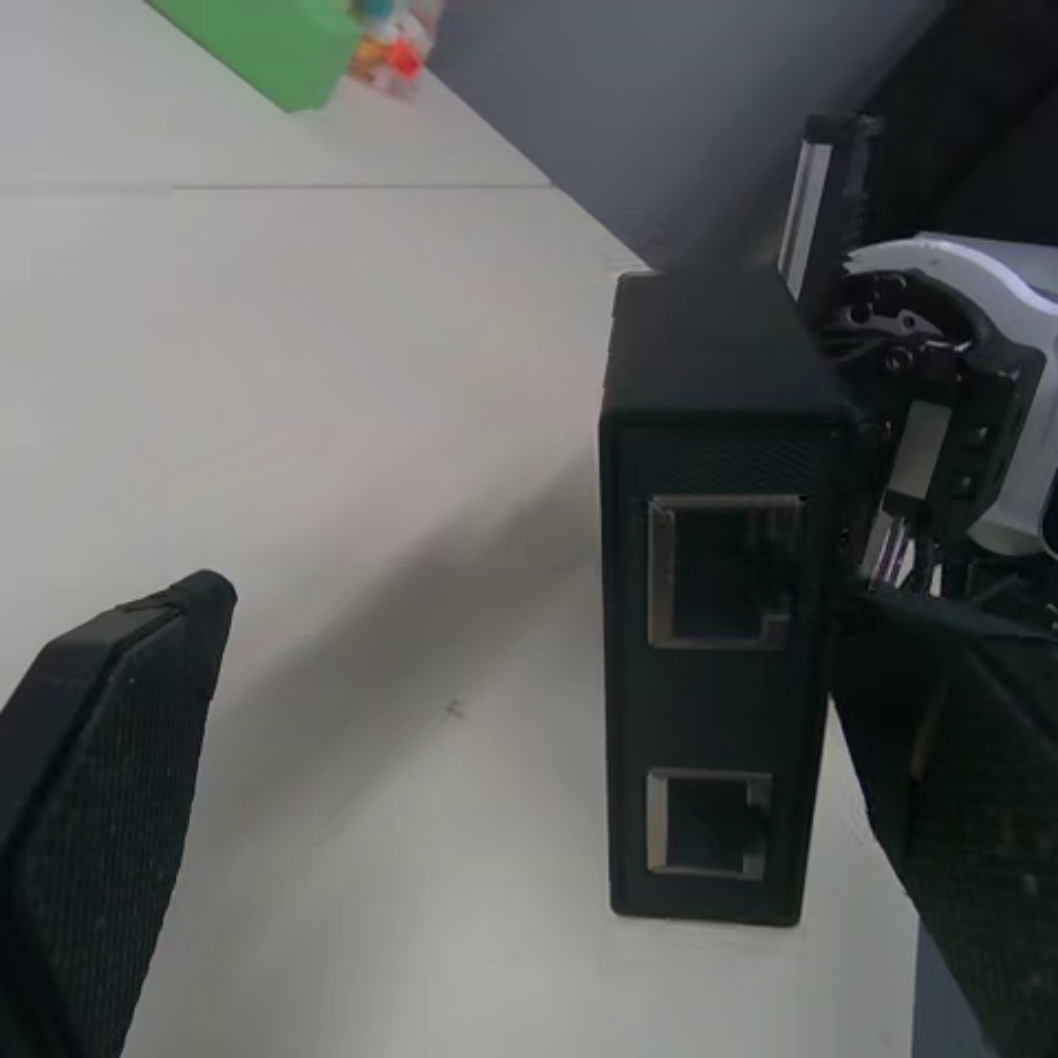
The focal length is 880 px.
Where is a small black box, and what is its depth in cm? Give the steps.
Pixel: (726, 417)
Edge pixels: (604, 586), (824, 600)
Size in pixels = sqrt((824 - 604)**2 + (600 - 586)**2) = 220 px
Real size ~ 2.1 cm
Depth = focal length * real size / size in pixels = 880 * 2.1 / 220 = 8.4 cm
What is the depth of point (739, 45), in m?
0.83
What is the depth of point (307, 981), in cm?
16.5
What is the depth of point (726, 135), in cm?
86.5
